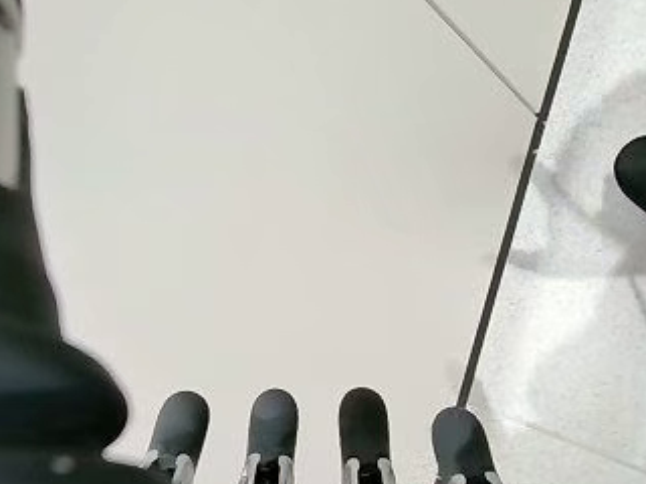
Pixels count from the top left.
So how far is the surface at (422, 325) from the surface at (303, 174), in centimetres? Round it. Between the surface at (422, 325) and the surface at (303, 174), the distance is 25 centimetres.
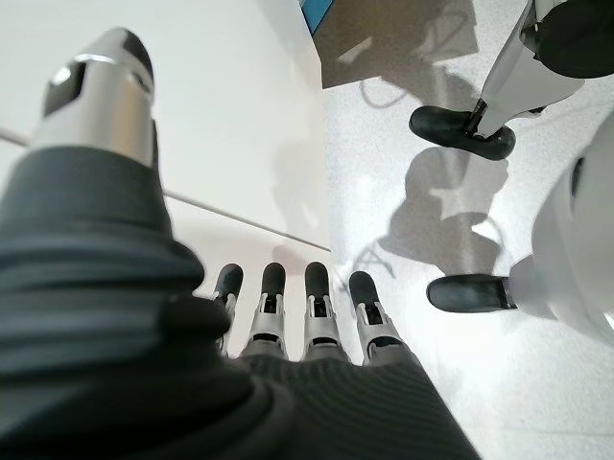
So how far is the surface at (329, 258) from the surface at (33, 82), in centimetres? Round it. Between the surface at (329, 258) and the surface at (33, 82), the distance is 48 centimetres.
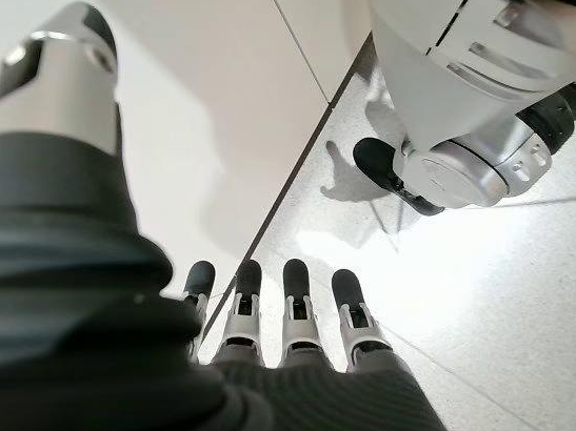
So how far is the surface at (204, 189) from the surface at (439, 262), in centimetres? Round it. Between the surface at (204, 189) and the surface at (439, 262), the distance is 46 centimetres.
